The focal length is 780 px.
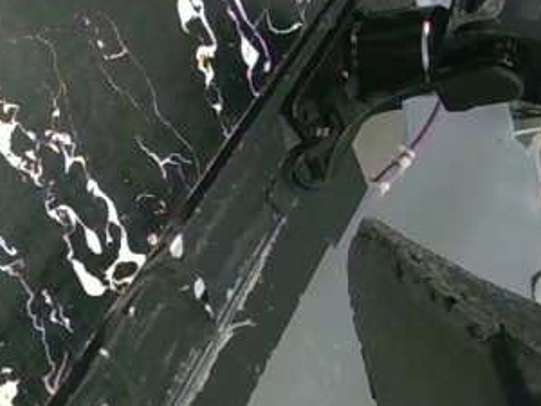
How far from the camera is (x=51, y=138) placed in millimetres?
350

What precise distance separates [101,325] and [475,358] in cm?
30.8

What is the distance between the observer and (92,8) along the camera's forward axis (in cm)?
36.6

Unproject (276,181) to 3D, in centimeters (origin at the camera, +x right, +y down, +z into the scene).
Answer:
(0.2, -1.4, 50.4)

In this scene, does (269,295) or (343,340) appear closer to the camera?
(269,295)

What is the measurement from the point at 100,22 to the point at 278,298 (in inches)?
8.67

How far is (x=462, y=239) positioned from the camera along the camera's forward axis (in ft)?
2.494

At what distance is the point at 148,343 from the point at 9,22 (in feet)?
0.598

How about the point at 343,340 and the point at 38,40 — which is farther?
the point at 343,340

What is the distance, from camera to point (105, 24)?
14.72 inches

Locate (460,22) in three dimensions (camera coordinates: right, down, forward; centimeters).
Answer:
(11.4, -11.1, 49.0)

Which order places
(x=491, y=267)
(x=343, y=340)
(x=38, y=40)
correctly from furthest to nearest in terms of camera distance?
(x=491, y=267)
(x=343, y=340)
(x=38, y=40)

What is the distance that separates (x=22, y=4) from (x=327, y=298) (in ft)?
1.031

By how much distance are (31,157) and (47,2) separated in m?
0.072

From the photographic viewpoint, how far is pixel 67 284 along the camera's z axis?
14.27 inches

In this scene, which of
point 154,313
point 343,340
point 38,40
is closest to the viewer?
point 38,40

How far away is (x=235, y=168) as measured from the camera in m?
0.467

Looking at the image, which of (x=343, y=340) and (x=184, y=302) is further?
(x=343, y=340)

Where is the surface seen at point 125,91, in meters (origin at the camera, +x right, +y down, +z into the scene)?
(-0.074, -0.057, 0.388)

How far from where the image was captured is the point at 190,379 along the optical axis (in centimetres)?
44.2

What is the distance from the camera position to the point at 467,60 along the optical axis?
494 millimetres

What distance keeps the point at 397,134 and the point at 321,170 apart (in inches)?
4.75

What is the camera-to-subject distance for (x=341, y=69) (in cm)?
54.7
